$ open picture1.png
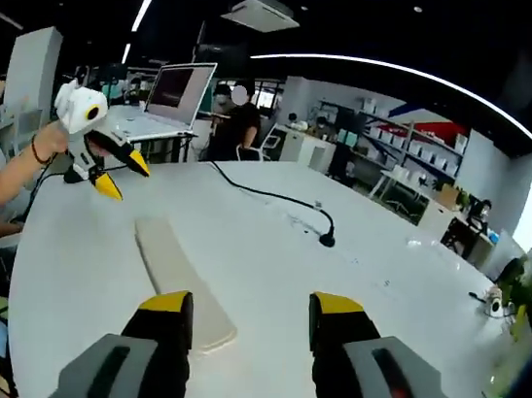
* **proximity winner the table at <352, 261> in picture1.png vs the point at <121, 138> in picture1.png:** The point at <121, 138> in picture1.png
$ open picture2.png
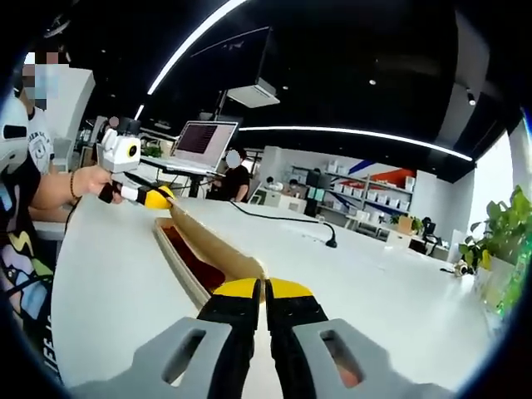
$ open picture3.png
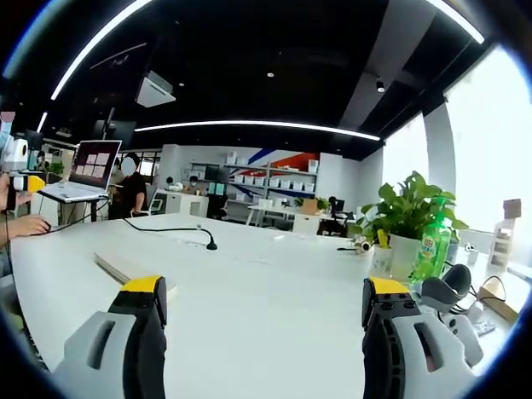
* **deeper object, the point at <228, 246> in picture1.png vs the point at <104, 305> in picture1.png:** The point at <228, 246> in picture1.png
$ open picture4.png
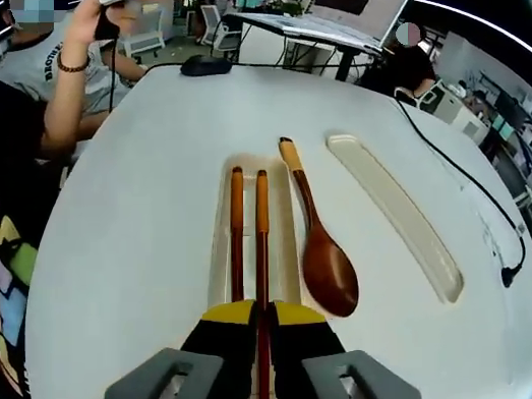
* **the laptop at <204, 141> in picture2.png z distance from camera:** 75 cm
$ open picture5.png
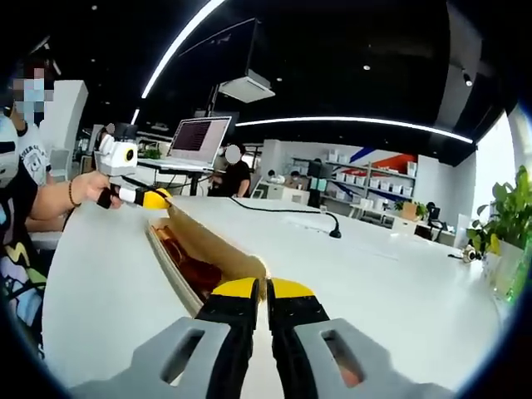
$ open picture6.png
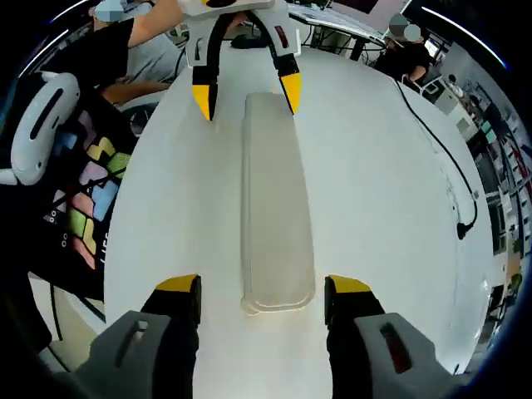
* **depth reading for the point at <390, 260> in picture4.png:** 16 cm
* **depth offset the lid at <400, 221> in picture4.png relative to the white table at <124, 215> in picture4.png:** 4 cm
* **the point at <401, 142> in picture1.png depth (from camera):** 384 cm
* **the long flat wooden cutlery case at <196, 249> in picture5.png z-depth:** 22 cm
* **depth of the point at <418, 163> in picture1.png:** 361 cm
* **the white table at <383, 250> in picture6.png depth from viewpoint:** 16 cm
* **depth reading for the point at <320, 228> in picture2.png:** 80 cm
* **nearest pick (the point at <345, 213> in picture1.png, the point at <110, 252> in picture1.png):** The point at <110, 252> in picture1.png
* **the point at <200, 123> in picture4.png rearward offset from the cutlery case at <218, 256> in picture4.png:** 10 cm
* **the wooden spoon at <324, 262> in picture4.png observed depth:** 14 cm
